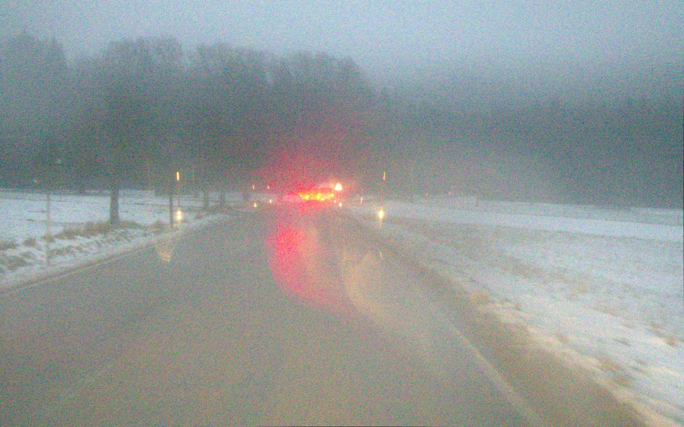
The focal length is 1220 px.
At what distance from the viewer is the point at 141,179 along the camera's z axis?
52.7 metres

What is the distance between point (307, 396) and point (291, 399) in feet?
0.67

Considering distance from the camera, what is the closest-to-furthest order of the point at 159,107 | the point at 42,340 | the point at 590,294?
the point at 42,340 < the point at 590,294 < the point at 159,107

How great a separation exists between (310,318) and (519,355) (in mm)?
4022

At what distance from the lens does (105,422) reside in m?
8.24

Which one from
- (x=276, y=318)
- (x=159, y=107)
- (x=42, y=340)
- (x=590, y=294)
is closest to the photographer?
(x=42, y=340)

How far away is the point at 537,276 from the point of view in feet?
82.6

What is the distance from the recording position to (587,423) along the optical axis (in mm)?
8242

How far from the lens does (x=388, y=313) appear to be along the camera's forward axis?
15.1 meters

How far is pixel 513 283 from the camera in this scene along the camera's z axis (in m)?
22.1

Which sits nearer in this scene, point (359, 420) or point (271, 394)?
point (359, 420)

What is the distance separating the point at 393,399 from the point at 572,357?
9.18ft

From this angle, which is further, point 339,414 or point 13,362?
point 13,362

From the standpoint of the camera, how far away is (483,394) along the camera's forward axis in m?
9.33

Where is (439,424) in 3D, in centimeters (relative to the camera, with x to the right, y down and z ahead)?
(67, 144, 821)

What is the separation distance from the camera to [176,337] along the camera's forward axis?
12.9 metres

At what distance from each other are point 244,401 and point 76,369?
7.47 ft

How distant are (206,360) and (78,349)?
1.57 metres

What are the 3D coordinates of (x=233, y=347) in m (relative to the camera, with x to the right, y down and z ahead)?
(-1.06, 1.36, 12.11)

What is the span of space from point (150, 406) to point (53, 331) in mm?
5155

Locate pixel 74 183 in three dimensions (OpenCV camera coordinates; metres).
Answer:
(-6.20, -0.60, 28.58)

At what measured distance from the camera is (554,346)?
12187mm

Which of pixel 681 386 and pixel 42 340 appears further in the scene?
pixel 42 340
